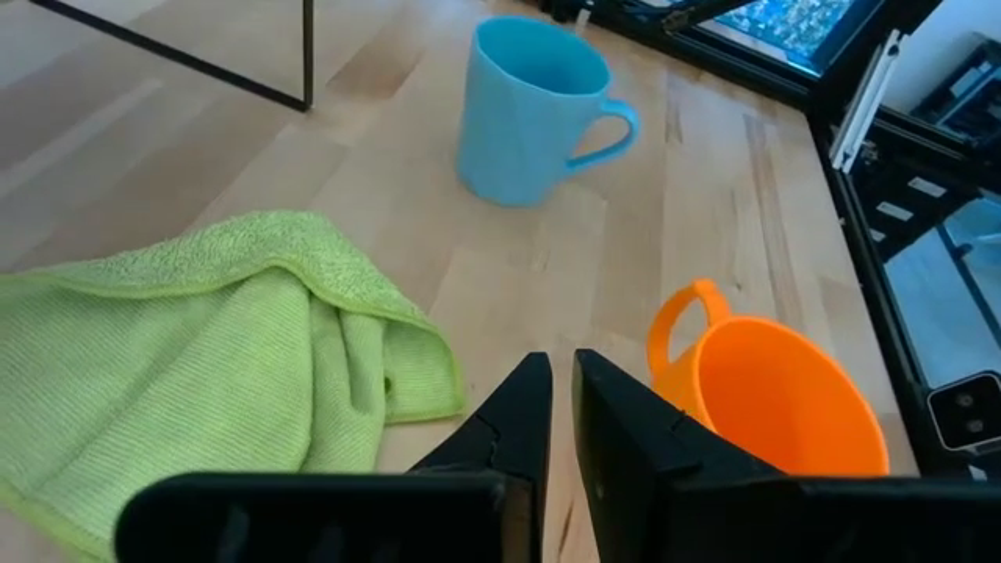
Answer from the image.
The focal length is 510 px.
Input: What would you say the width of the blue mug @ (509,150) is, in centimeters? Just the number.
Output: 11.4
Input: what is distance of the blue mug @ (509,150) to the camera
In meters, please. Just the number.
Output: 0.319
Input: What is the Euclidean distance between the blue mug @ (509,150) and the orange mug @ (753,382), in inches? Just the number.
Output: 7.6
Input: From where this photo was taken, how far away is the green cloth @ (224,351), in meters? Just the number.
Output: 0.213
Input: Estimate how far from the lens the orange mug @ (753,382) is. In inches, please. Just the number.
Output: 9.5
